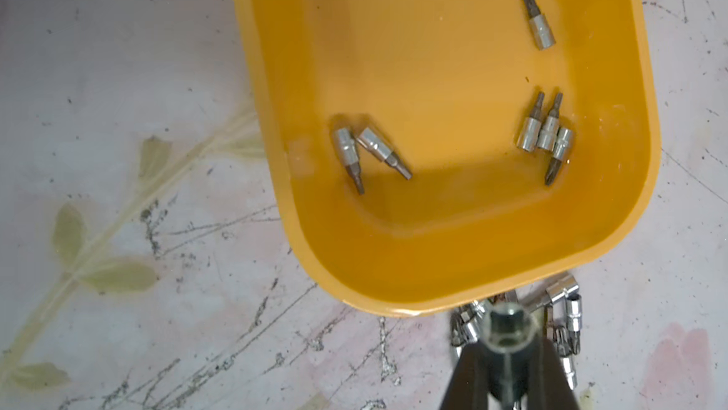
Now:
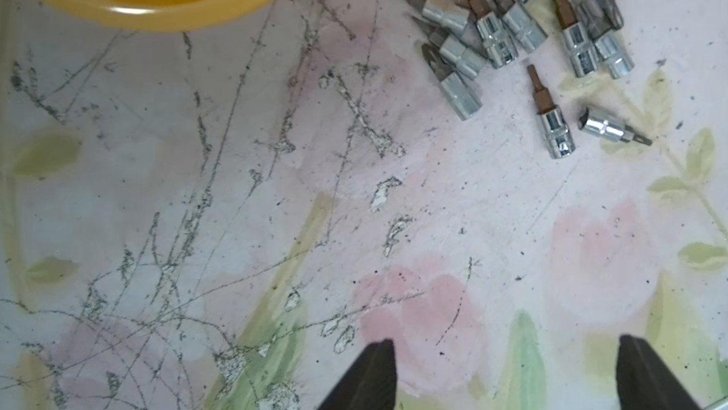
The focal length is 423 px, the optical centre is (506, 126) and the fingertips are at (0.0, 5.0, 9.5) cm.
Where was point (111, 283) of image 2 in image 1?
[86, 408]
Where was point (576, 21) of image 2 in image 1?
[554, 340]
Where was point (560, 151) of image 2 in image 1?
out of view
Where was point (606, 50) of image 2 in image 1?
[567, 366]
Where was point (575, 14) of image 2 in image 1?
[554, 332]
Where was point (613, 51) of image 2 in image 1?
[570, 367]
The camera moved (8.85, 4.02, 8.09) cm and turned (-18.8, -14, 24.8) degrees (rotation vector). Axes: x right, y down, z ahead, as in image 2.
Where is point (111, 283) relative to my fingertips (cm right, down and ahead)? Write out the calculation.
Same point in image 1: (86, 408)
Lens distortion: small
Corrected for the turn = (86, 408) rotated by (18.8, 14, -24.8) degrees = (380, 302)
Disparity in x = 380 - 111 = 269 px
Pixels from centre = 380 - 506 = -126 px
Depth = (focal length · move right - pixels from centre · move ahead) / disparity = (423 · 8.85 - (-126) · 8.09) / 269 = (3743.55 - (-1019.34)) / 269 = 4762.89 / 269 = 17.7 cm
Right of the camera ≈ -16.6 cm
Down from the camera ≈ 6.2 cm
Offset = (right, down, depth) - fingertips = (-16.6, 6.2, 17.7) - (0.0, 5.0, 9.5) = (-16.6, 1.2, 8.2) cm
Between the fingers? no
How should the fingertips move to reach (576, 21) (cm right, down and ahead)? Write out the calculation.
Same point in image 1: (554, 340)
Lens distortion: small
Corrected for the turn = (554, 340) rotated by (18.8, 14, -24.8) degrees = (709, 139)
Disparity in x = 709 - 576 = 133 px
Pixels from centre = 709 - 506 = 203 px
Depth = (focal length · move right - pixels from centre · move ahead) / disparity = (423 · 8.85 - 203 · 8.09) / 133 = (3743.55 - 1642.27) / 133 = 2101.28 / 133 = 15.8 cm
Right of the camera ≈ 2.6 cm
Down from the camera ≈ -3.7 cm
Offset = (right, down, depth) - fingertips = (2.6, -3.7, 15.8) - (0.0, 5.0, 9.5) = (2.6, -8.7, 6.3) cm
Between the fingers? no
